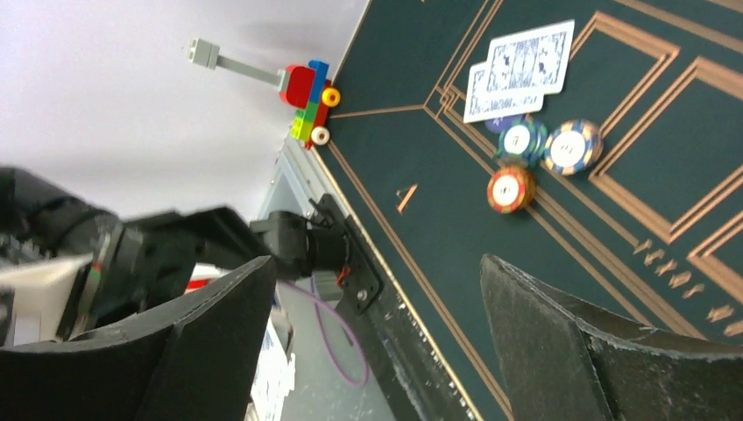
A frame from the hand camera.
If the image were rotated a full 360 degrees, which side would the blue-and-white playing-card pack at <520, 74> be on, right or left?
right
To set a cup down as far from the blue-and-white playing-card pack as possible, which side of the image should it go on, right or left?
left
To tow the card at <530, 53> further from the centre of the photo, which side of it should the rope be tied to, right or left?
right
